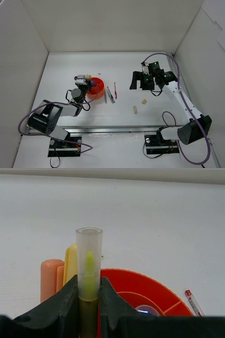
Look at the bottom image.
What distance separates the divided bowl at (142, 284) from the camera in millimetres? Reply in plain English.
219 millimetres.
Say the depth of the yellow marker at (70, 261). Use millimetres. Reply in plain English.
Maybe 153 millimetres.
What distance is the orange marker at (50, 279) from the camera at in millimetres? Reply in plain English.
That's 159 millimetres.
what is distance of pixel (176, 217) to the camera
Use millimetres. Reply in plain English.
Maybe 476 millimetres.
